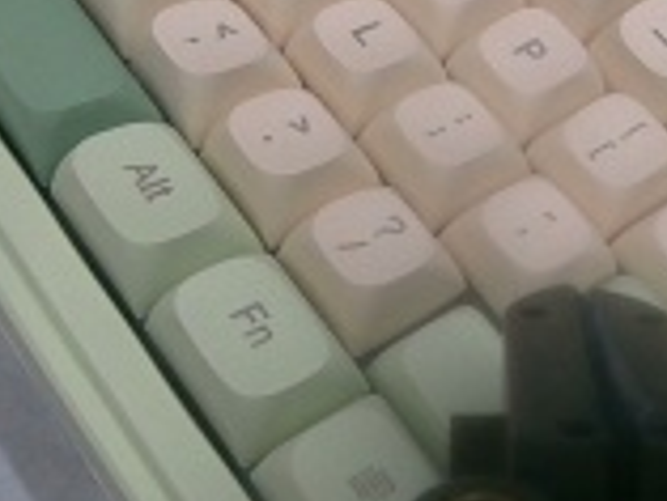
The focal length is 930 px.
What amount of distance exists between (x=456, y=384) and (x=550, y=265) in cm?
2.5

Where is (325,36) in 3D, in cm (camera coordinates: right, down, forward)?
(0.0, -2.9, 13.4)

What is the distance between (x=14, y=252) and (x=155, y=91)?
0.094ft

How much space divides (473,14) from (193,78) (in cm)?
4.2

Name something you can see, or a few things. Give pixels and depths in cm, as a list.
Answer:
- Alt key (150, 184): 12.0 cm

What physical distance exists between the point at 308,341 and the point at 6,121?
5.2 cm

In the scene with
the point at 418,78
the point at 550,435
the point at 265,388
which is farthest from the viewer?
the point at 418,78

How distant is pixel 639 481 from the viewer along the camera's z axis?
0.072 m

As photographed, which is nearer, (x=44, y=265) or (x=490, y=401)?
(x=490, y=401)

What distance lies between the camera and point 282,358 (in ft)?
0.352

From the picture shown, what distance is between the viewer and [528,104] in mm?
130

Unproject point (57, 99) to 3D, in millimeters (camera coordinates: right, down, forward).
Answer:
(-34, -18, 126)

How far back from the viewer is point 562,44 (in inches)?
5.27

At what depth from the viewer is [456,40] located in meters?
0.138

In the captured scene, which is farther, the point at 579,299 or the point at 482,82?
the point at 482,82

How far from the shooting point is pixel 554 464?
0.242 ft

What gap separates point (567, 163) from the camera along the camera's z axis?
125 mm

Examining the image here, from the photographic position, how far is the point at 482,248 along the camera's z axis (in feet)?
0.383
